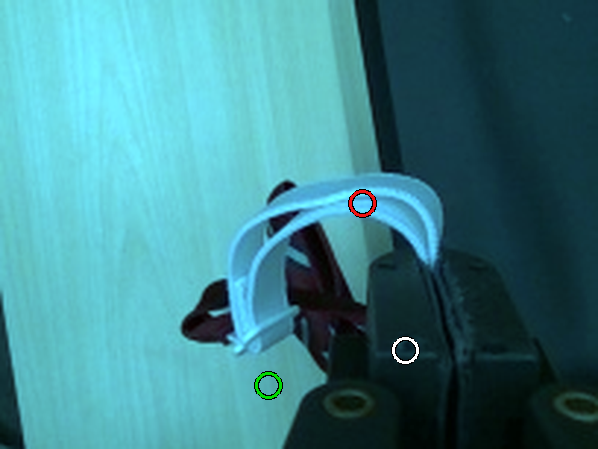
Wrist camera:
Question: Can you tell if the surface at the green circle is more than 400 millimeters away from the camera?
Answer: No

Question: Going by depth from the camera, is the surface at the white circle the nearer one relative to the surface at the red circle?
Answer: Yes

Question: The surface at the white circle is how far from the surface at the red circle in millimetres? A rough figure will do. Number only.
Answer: 61

